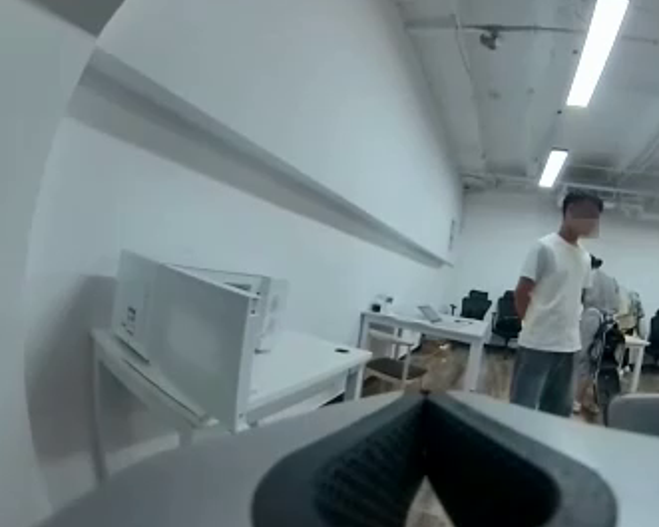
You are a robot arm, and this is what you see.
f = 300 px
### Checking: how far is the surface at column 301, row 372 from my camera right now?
89.3 centimetres

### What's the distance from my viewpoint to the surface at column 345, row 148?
162.2 centimetres

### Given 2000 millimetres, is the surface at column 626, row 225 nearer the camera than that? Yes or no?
No

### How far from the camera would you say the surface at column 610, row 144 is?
250.5 centimetres

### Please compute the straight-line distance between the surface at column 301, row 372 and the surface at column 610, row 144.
430.2 centimetres

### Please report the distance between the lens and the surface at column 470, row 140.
344.6 centimetres

